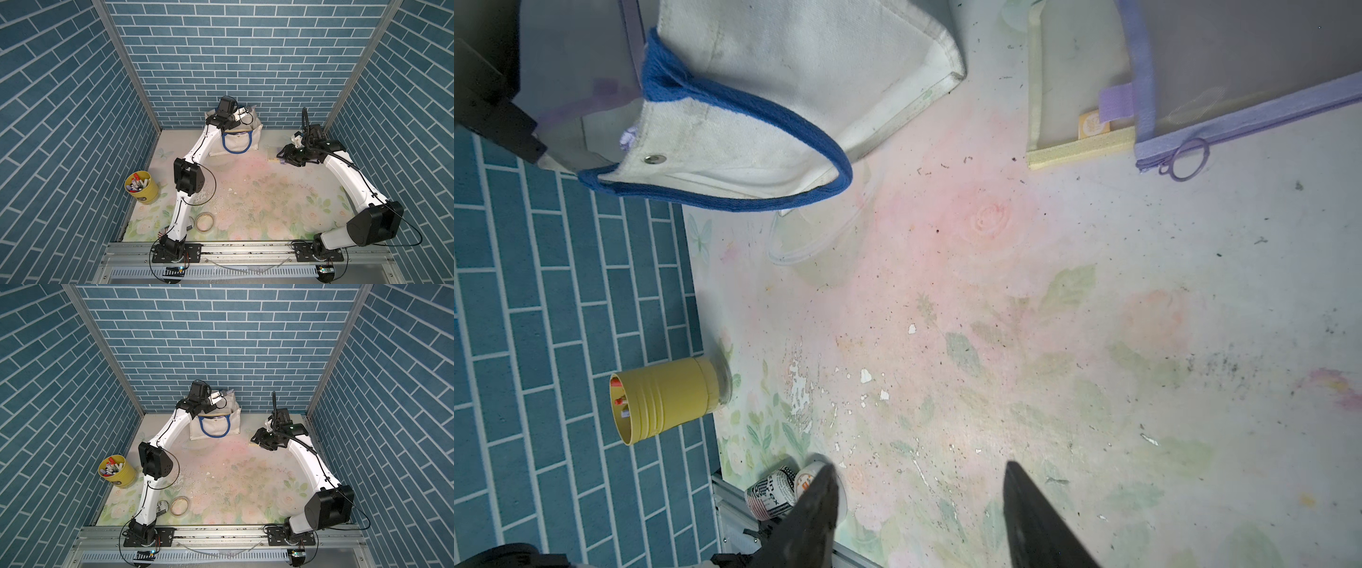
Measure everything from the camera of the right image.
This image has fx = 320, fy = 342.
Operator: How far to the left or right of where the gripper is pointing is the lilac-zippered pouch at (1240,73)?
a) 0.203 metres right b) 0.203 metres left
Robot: a
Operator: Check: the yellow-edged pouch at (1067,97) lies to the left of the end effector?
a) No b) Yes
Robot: a
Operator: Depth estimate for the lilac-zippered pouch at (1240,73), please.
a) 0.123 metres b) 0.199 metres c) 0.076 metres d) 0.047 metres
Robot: b
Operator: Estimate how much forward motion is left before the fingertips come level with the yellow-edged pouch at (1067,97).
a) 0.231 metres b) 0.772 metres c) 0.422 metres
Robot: a
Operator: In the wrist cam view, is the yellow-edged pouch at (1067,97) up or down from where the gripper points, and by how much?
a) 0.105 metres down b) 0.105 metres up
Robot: b
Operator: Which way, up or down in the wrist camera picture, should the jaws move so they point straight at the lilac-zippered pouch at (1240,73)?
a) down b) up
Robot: b
